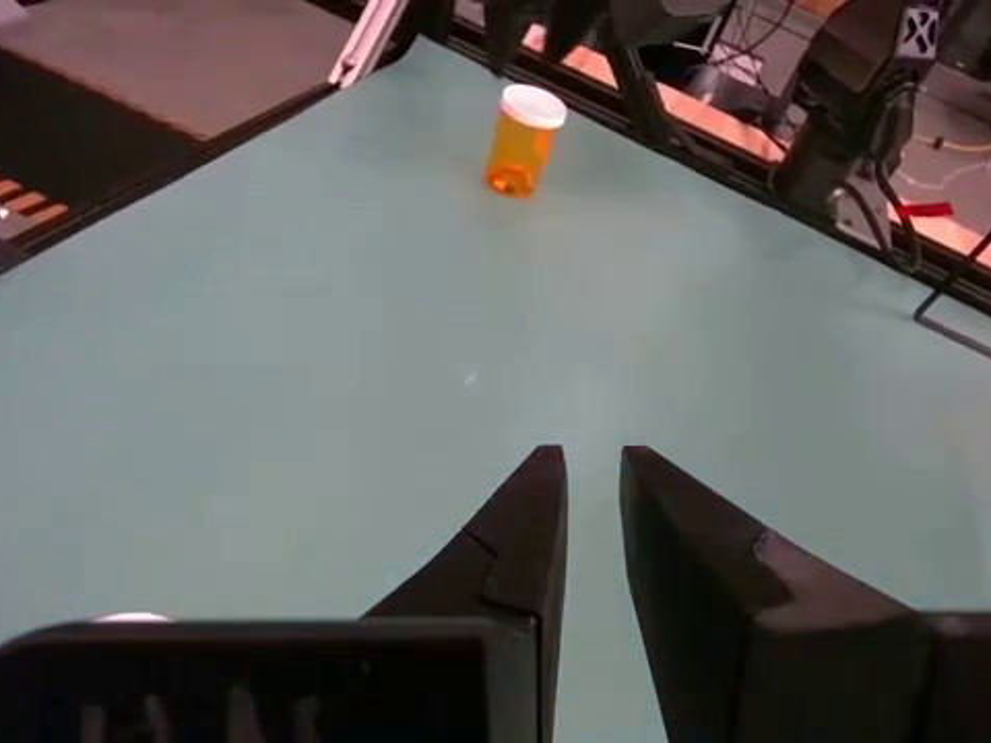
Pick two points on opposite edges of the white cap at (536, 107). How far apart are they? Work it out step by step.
True span ≈ 4.4 cm
Endpoints: (503, 96), (564, 116)
Apparent span = sqrt((564 - 503)^2 + (116 - 96)^2) = 64 px
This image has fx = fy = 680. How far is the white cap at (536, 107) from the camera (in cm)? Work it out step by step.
Depth = focal length * true span / apparent span = 680 * 4.4 / 64 = 46.8 cm
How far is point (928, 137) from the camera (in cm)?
347.3
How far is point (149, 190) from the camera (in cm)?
38.7
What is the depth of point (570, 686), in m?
0.267
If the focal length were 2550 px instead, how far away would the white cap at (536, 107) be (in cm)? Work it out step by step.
Depth = focal length * true span / apparent span = 2550 * 4.4 / 64 = 175.3 cm
